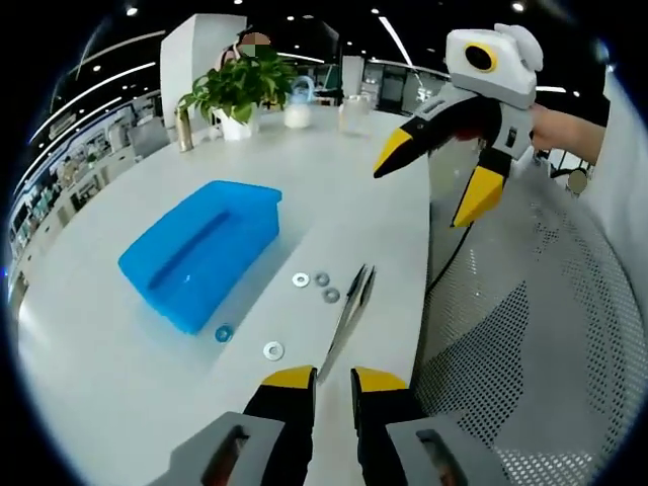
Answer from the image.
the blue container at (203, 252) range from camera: 220 mm
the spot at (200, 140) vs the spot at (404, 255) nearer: The spot at (404, 255)
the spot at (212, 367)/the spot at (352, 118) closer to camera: The spot at (212, 367)
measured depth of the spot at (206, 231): 242 mm
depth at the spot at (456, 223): 121 mm
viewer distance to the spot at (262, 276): 206 mm
